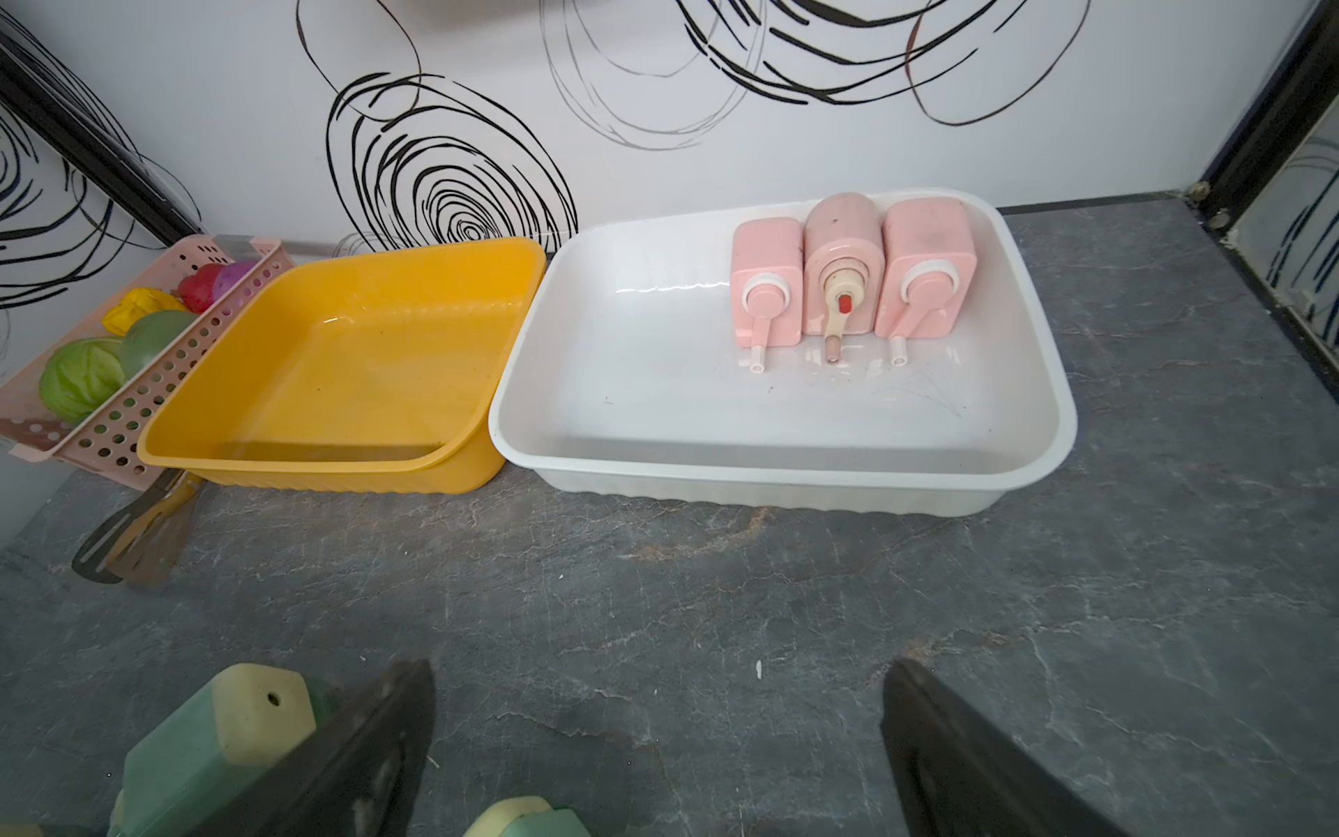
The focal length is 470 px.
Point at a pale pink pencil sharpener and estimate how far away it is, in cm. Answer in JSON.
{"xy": [769, 259], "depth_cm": 34.4}
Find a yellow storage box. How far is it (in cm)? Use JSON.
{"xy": [341, 390], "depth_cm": 49.9}
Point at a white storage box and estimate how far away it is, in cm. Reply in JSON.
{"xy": [634, 408], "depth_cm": 39.6}
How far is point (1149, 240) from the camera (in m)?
0.377
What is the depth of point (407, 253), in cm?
49.2
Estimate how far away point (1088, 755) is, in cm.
22.3
